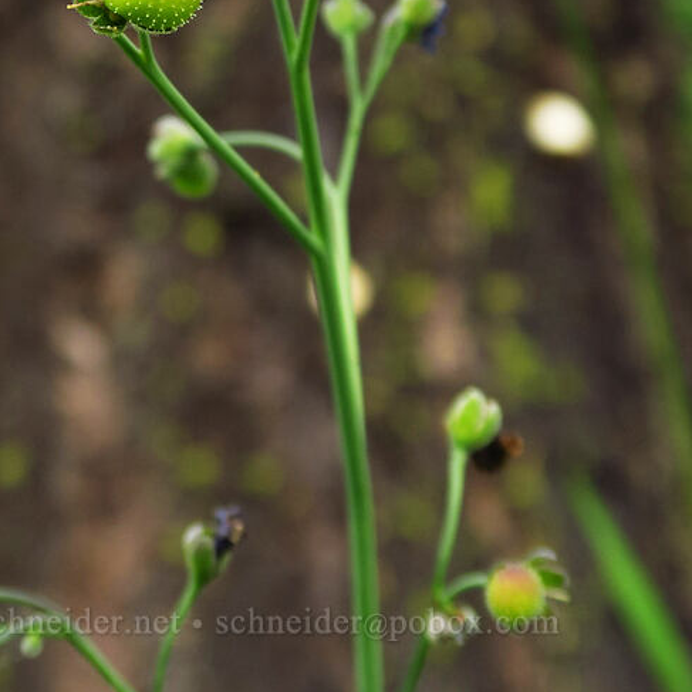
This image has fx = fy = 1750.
The width of the green plant stem located at column 215, row 141 is 1 millimeter.
